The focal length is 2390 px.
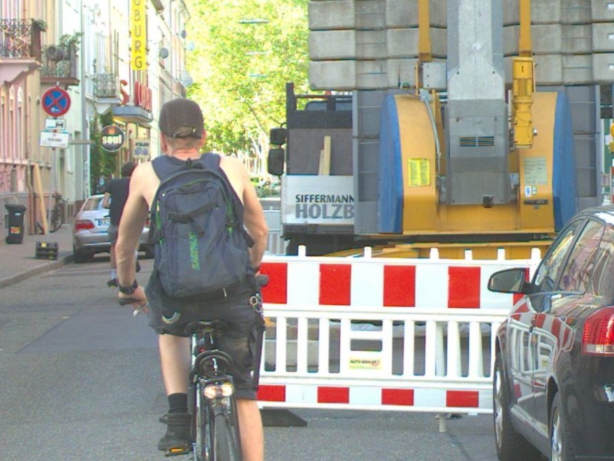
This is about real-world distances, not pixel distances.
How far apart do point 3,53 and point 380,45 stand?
3166 cm

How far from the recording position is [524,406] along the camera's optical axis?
12.7m

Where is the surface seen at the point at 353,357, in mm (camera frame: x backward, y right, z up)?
(-21116, 405, -1107)

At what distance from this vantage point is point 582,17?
75.6 ft

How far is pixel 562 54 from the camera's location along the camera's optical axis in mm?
22999

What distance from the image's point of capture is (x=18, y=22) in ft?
187

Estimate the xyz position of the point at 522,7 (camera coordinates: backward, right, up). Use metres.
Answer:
(-21.18, 1.91, 1.96)

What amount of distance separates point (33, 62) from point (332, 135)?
27924 mm

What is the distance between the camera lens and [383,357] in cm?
2093

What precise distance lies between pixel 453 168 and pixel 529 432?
364 inches

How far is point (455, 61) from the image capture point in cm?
2318

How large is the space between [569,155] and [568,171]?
0.61ft

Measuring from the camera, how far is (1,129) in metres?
53.8

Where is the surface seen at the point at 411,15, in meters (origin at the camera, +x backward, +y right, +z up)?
(-23.13, 1.01, 2.06)

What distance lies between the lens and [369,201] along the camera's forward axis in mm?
25727

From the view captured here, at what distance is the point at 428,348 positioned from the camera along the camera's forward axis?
21895 millimetres

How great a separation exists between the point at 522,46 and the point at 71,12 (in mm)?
52221
